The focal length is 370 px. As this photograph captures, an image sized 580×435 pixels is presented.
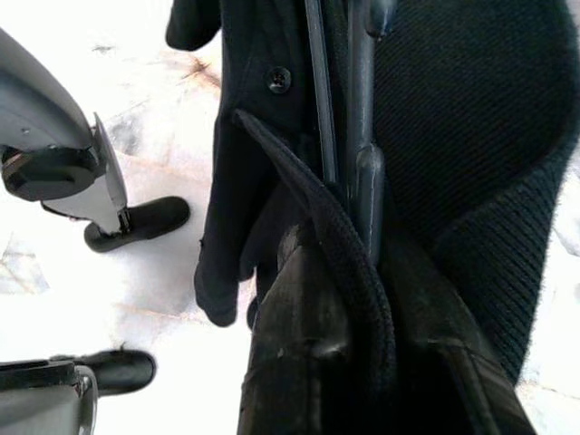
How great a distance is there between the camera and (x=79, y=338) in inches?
24.46

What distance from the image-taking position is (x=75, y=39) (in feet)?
2.560

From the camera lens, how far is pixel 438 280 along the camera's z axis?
0.063m

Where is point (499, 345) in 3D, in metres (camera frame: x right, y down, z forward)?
(0.039, 0.025, 0.068)

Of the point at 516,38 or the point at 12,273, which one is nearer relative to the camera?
the point at 516,38

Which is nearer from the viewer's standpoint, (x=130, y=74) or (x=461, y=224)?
(x=461, y=224)

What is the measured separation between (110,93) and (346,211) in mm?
823

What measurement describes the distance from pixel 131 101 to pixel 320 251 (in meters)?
0.807

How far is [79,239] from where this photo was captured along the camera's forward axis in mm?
667

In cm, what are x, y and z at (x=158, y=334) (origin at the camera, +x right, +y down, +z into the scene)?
(-23.0, 21.3, 63.9)

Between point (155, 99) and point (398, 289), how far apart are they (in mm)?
811

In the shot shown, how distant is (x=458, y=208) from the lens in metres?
0.078

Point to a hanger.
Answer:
(358, 136)

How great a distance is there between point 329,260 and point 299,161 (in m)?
0.027

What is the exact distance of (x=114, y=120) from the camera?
29.26 inches

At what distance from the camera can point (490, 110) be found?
0.080 m

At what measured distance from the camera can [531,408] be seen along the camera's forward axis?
0.734 meters

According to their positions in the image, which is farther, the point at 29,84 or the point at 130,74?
the point at 130,74
